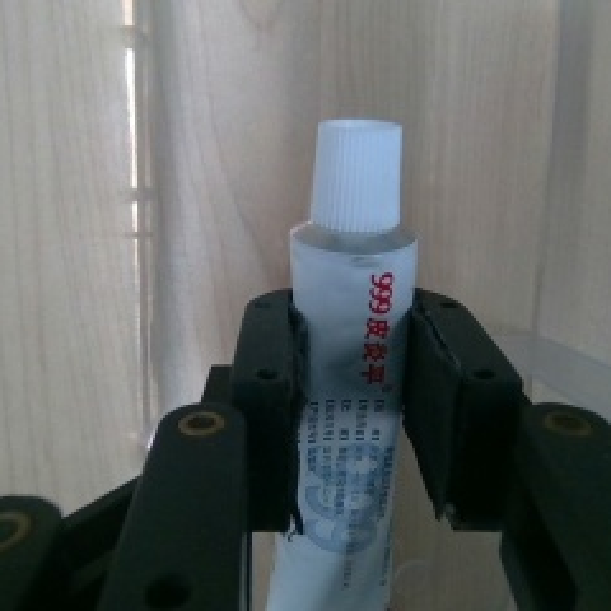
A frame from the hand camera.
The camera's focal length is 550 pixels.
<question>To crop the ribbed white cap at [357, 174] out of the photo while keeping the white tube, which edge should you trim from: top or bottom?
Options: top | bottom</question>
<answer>top</answer>
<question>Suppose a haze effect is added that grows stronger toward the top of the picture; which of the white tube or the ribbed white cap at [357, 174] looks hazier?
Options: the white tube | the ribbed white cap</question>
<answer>the ribbed white cap</answer>
